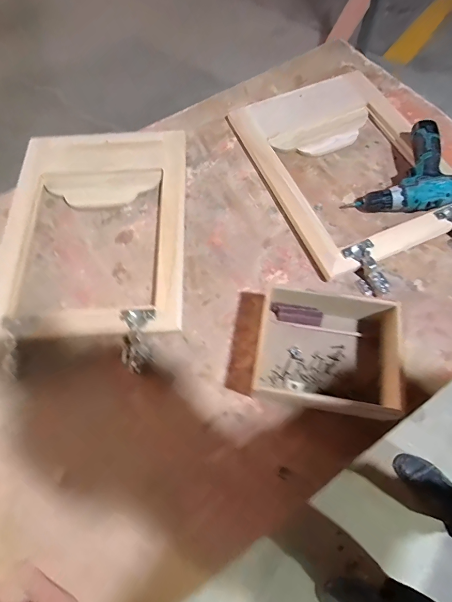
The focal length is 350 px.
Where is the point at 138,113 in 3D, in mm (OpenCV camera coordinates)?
(-557, -1200, 2186)

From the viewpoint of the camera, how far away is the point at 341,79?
0.816 metres

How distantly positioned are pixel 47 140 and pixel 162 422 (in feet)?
2.134

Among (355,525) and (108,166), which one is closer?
(108,166)

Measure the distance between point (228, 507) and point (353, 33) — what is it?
6.791 feet

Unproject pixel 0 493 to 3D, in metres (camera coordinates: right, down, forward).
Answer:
(-0.336, 0.285, 0.549)

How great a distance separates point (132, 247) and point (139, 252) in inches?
0.75

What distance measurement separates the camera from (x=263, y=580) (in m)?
1.150

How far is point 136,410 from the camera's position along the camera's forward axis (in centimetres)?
57.9

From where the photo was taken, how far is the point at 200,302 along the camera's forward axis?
2.139 feet

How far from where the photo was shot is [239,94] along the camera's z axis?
0.842 metres

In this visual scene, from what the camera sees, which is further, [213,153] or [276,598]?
[276,598]

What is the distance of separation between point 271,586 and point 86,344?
1.044 meters

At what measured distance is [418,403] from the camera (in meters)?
0.565

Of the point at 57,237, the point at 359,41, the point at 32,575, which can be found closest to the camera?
the point at 32,575

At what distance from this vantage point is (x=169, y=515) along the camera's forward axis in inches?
20.82

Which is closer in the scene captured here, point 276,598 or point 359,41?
point 276,598

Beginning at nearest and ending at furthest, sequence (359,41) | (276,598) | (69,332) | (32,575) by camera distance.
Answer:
(32,575) → (69,332) → (276,598) → (359,41)

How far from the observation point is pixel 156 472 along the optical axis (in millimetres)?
550

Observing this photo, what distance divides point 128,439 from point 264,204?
0.502 metres

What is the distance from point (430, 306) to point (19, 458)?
2.376 feet

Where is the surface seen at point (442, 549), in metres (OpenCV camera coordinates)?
(0.695, 0.790, 1.163)

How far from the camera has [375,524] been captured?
121.0 cm
